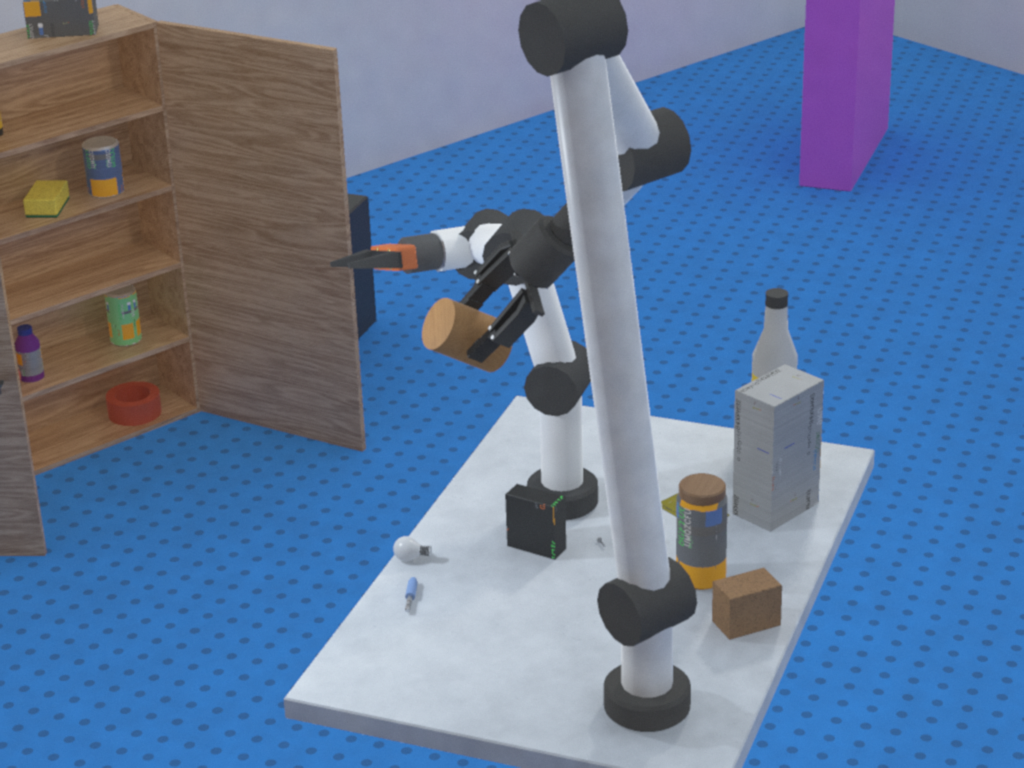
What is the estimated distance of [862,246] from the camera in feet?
17.350

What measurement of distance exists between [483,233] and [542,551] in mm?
414

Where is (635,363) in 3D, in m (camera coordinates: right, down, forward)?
(0.128, -0.021, 2.209)

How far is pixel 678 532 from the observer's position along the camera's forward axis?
2.577 m

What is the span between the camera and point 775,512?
8.869 ft

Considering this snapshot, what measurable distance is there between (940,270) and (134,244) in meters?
1.942

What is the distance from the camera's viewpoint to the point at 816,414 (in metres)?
2.696

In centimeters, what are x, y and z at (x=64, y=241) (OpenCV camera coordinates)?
(-93.5, -29.8, 444.2)

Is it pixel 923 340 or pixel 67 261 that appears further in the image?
pixel 923 340

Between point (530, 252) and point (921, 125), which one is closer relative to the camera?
point (530, 252)

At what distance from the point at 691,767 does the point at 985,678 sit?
153.2 centimetres

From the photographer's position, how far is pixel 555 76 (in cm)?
211.0

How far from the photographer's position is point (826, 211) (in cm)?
548.6

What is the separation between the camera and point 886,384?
4.648 meters

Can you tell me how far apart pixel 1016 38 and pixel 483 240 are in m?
4.005

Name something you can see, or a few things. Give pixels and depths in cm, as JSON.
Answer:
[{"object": "box", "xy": [536, 521], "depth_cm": 265.5}, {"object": "jar", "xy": [702, 528], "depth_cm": 255.1}]

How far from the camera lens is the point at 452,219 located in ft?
18.090

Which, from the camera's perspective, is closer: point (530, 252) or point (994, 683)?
point (530, 252)
